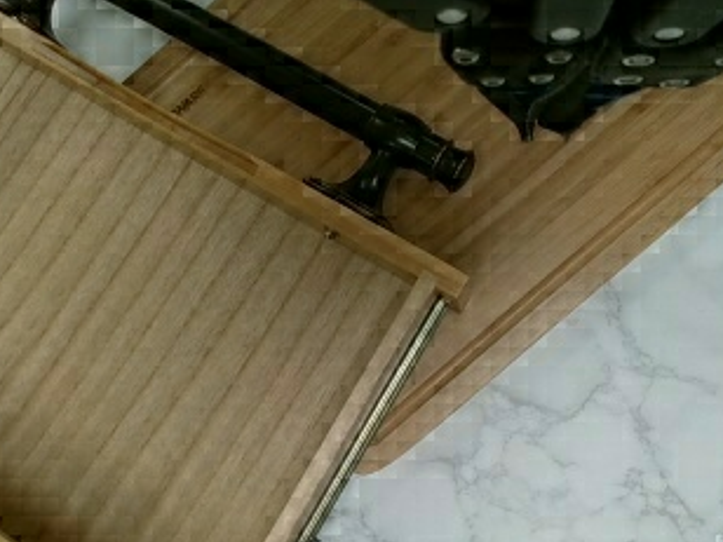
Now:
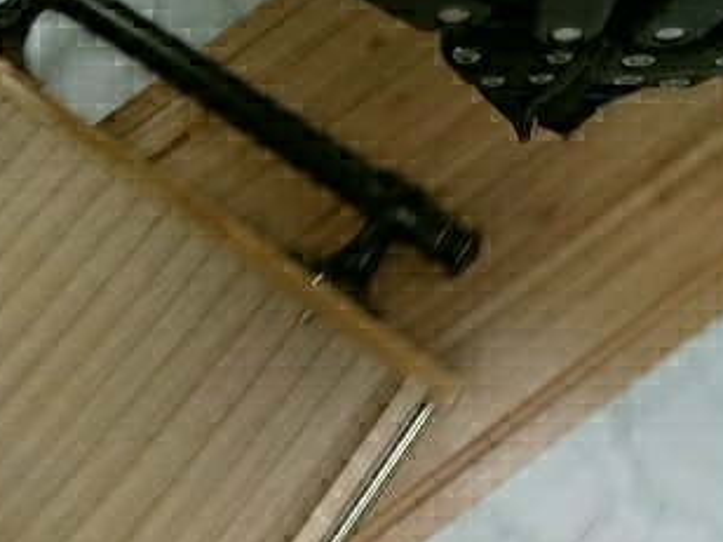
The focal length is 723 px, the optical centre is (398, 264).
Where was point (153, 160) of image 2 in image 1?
[177, 113]
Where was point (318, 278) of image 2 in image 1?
[335, 204]
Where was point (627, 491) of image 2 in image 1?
[619, 364]
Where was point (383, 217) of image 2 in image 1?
[385, 146]
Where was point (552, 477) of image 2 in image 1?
[553, 358]
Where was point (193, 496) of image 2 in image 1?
[247, 399]
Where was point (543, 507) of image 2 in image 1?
[547, 384]
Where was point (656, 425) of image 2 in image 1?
[641, 307]
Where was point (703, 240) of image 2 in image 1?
[676, 139]
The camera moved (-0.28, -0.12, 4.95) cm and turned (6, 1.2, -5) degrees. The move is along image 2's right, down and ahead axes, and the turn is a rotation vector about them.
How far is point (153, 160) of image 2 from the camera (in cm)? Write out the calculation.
Same point in image 1: (177, 113)
Lens distortion: small
With the camera's turn undone = (177, 113) rotated by (-6, -1.2, 5) degrees = (175, 171)
Disparity in x = 175 - 153 = 22 px
Pixels from centre = 175 - 398 = -223 px
Depth = (focal length * move right - pixels from centre * move ahead) / disparity = (723 * (-0.28) - (-223) * 4.95) / 22 = (-202.44 - (-1103.85)) / 22 = 901.41 / 22 = 41.0 cm
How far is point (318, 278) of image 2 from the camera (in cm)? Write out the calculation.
Same point in image 1: (335, 204)
Lens distortion: small
With the camera's turn undone = (335, 204) rotated by (-6, -1.2, 5) degrees = (322, 274)
Disparity in x = 322 - 318 = 4 px, too small to triangulate
Depth by eye: about 30.4 cm
